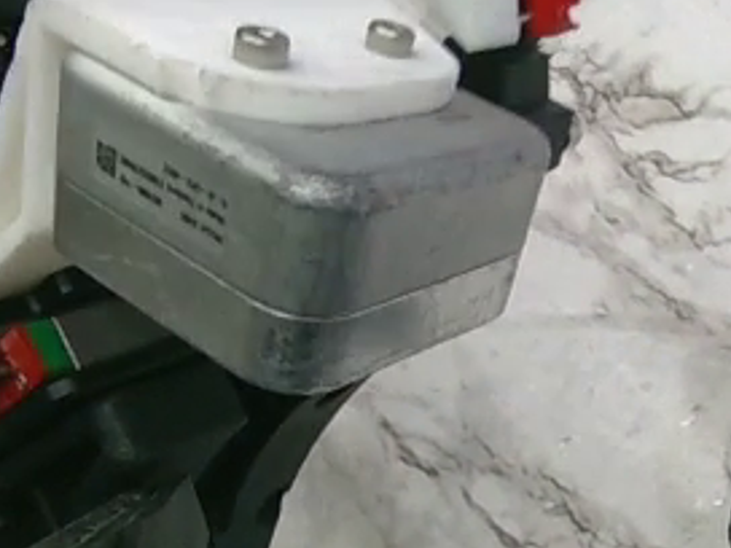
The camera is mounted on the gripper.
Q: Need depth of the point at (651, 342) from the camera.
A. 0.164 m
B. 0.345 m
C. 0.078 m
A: B
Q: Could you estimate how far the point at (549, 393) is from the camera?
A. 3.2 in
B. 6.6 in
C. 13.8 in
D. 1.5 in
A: C
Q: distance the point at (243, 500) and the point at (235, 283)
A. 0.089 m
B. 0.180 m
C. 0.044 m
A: A
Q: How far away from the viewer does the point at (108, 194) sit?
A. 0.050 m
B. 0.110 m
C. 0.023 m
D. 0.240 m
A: B
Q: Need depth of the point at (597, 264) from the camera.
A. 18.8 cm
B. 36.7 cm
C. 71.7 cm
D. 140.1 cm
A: B
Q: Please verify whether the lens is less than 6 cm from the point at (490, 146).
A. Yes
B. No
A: B
